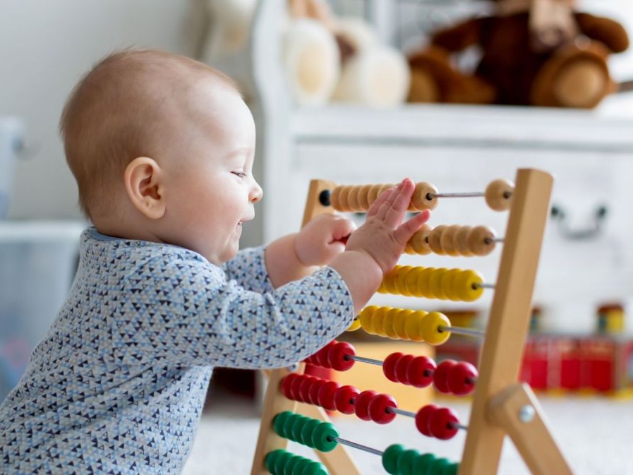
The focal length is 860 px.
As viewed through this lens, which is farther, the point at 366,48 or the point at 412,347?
the point at 366,48

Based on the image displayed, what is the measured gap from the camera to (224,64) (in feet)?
5.55

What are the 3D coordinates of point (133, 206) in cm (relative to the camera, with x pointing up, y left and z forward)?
(3, 16, 74)

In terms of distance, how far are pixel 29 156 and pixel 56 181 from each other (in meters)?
0.08

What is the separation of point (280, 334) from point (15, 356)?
0.92 metres

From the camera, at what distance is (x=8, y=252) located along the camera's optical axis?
1.46 meters

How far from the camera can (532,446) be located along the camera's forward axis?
63 centimetres

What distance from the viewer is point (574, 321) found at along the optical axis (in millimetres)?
2140

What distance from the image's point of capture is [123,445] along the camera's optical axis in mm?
723

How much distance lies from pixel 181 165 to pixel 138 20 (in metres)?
1.29

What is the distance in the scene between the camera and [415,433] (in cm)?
141

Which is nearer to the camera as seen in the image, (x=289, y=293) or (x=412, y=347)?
(x=289, y=293)

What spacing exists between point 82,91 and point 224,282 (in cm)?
21

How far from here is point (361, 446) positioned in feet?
2.58

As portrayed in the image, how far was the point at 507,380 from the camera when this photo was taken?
2.12 ft

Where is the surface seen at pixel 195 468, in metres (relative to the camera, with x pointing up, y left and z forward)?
(-0.31, 0.16, 1.17)

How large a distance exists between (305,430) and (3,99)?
1306 millimetres

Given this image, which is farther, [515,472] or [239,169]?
[515,472]

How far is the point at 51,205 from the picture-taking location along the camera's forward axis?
1.86m

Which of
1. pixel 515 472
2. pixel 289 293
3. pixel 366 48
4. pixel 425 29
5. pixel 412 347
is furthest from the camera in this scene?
pixel 425 29

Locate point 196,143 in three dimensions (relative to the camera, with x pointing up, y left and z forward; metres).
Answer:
(0.08, 0.10, 0.73)

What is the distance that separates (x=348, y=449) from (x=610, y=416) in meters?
0.53

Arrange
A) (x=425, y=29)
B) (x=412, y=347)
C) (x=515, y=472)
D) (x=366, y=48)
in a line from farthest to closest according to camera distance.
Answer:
1. (x=425, y=29)
2. (x=366, y=48)
3. (x=412, y=347)
4. (x=515, y=472)
